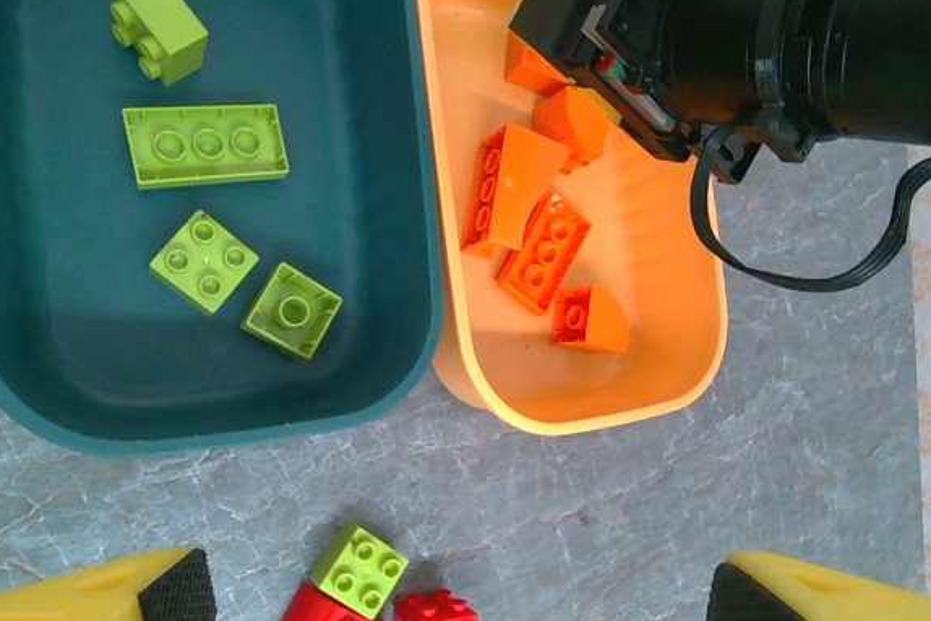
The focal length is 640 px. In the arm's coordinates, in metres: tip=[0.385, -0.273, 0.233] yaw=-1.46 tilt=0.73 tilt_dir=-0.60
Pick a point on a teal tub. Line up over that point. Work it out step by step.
Teal tub: pixel (80, 342)
Spot straight below the gripper: (221, 458)
Gap right in the picture ≈ -0.057 m
Gap up in the picture ≈ 0.051 m
Picture right, in the arm's axes = (cos(yaw), sin(yaw)) = (cos(-1.46), sin(-1.46)) = (0.111, -0.994)
Picture up, in the arm's axes = (-sin(yaw), cos(yaw)) = (0.994, 0.111)
Move = gap right × picture right + gap up × picture up = -0.057 × (0.111, -0.994) + 0.051 × (0.994, 0.111) = (0.044, 0.062) m
Goal = tip + move = (0.385, -0.273) + (0.044, 0.062) = (0.429, -0.211) m
Distance to move = √(0.044² + 0.062²) = 0.076 m
Lined up already (within 0.02 m)? 0.076 ≥ 0.02, so no
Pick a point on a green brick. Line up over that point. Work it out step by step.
Green brick: pixel (203, 261)
Spot straight below the gripper: (221, 458)
Gap right in the picture ≈ -0.012 m
Gap up in the picture ≈ 0.084 m
Picture right, in the arm's axes = (cos(yaw), sin(yaw)) = (cos(-1.46), sin(-1.46)) = (0.111, -0.994)
Picture up, in the arm's axes = (-sin(yaw), cos(yaw)) = (0.994, 0.111)
Move = gap right × picture right + gap up × picture up = -0.012 × (0.111, -0.994) + 0.084 × (0.994, 0.111) = (0.082, 0.021) m
Goal = tip + move = (0.385, -0.273) + (0.082, 0.021) = (0.467, -0.252) m
Distance to move = √(0.082² + 0.021²) = 0.085 m
Lined up already (within 0.02 m)? 0.085 ≥ 0.02, so no
